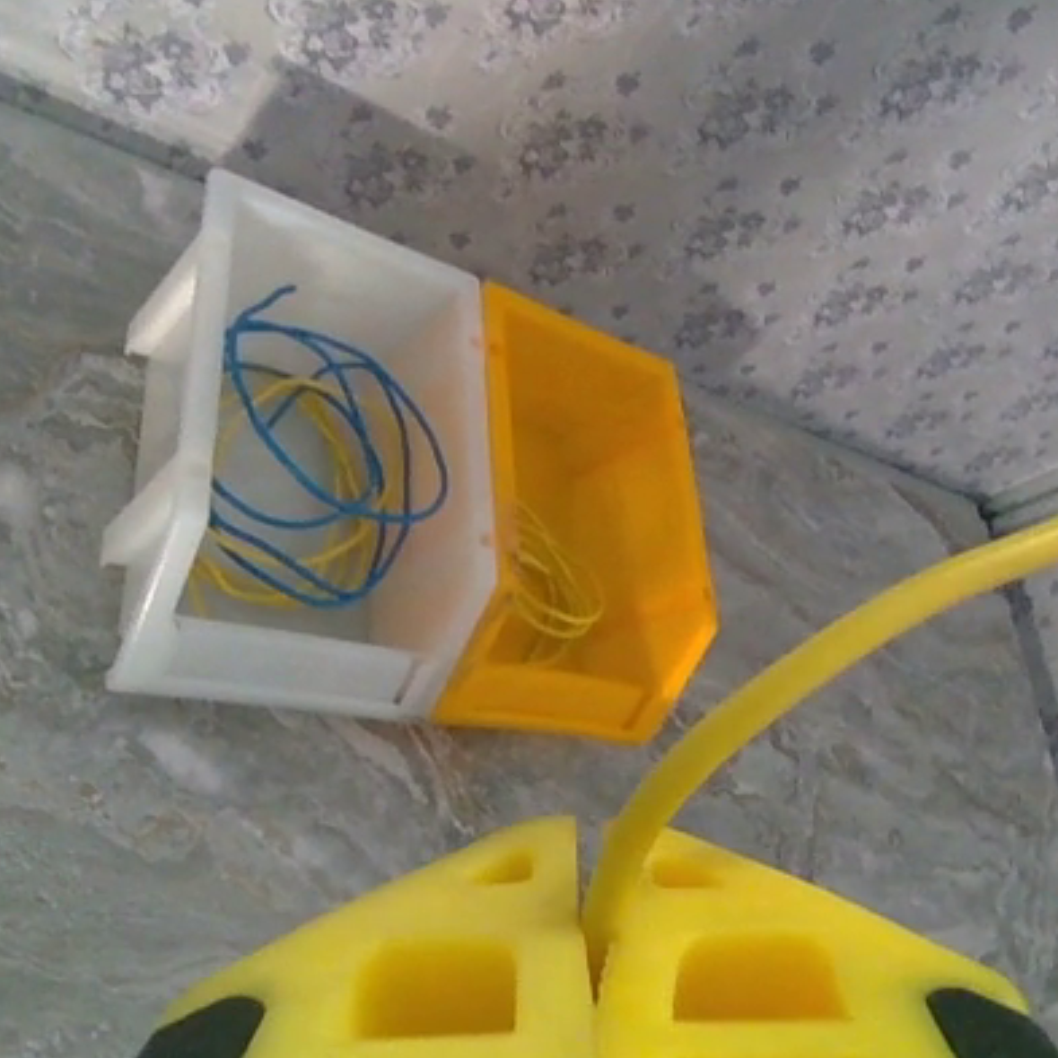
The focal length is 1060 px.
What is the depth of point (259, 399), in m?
0.428
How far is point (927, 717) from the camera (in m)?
0.706
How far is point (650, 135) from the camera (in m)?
0.505
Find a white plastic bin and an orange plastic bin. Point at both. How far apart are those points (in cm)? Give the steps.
White plastic bin: pixel (378, 658), depth: about 38.6 cm
Orange plastic bin: pixel (588, 421), depth: about 54.0 cm
Offset in the image plane: about 12.4 cm
Depth offset = 54.0 - 38.6 = 15.4 cm
Total distance = sqrt(offset in the image plane^2 + depth offset^2) = sqrt(12.4^2 + 15.4^2) = 19.8 cm
